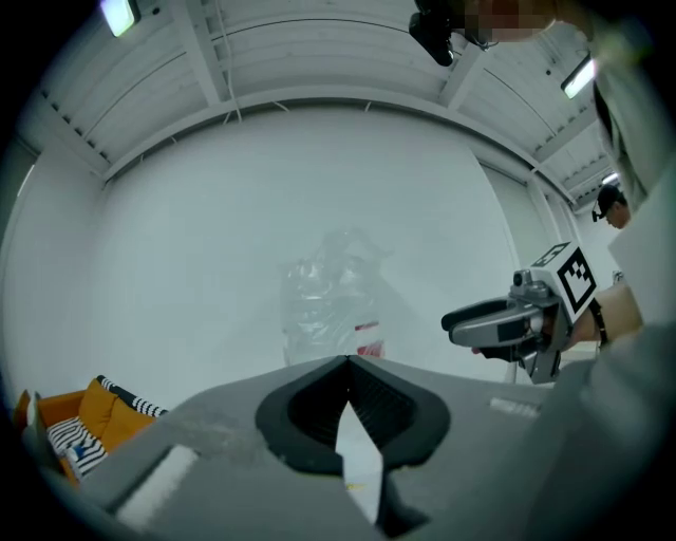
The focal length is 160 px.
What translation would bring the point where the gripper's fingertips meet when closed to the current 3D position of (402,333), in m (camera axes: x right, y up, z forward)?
(0.260, -0.211, 0.532)

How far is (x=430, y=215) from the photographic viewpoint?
789mm

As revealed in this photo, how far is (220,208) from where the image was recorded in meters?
0.681

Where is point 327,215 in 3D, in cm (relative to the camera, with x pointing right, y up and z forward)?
(-6.2, 27.1, 72.2)

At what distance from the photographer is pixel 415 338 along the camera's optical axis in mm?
641

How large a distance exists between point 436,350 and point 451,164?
129.4cm

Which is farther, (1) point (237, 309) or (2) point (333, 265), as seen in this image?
(1) point (237, 309)

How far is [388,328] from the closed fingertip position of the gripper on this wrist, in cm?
59.3

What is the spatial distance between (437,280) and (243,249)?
3.039ft

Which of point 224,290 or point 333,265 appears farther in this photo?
point 224,290

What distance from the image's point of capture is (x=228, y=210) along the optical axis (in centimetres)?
68.3

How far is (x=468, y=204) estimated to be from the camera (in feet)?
2.810

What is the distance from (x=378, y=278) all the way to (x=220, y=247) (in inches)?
29.43

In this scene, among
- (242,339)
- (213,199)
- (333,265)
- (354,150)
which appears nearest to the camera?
(333,265)

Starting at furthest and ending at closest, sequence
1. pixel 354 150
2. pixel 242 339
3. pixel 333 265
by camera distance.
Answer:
1. pixel 354 150
2. pixel 242 339
3. pixel 333 265

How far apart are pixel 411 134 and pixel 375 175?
2.183ft

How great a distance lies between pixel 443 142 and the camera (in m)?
1.004

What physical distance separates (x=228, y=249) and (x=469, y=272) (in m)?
1.237

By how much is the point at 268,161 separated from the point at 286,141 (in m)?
0.209

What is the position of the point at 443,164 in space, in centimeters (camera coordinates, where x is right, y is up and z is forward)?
(74.7, 79.5, 91.7)

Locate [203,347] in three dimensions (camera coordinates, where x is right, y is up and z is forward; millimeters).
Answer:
(-615, -334, 541)

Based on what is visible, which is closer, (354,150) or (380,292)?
(380,292)

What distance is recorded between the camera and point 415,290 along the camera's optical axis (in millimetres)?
688

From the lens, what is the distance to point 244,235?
665 millimetres

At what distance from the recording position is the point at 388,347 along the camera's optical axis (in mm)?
624

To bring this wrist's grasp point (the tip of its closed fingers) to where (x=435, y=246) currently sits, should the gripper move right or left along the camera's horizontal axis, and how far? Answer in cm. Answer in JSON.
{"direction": "right", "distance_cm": 48.1}

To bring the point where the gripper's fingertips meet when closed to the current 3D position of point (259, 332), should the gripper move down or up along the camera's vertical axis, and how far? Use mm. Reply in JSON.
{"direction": "down", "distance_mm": 192}
